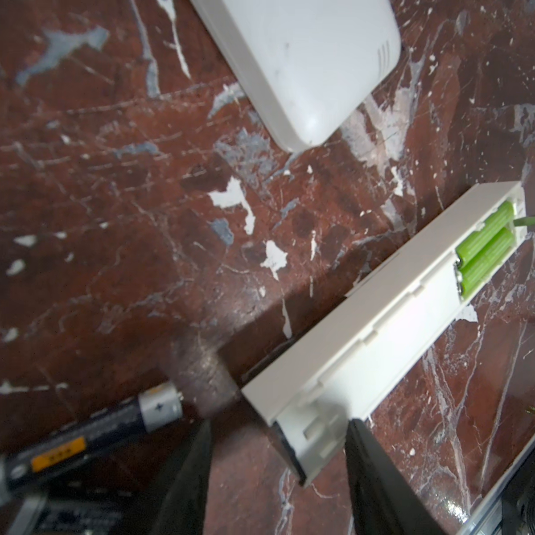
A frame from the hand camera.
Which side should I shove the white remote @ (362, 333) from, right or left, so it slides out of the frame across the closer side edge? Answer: left
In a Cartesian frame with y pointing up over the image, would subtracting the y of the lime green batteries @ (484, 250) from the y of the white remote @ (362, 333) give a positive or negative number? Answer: negative
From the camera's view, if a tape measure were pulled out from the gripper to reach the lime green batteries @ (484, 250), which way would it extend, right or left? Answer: right
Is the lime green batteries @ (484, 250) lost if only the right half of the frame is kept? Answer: no
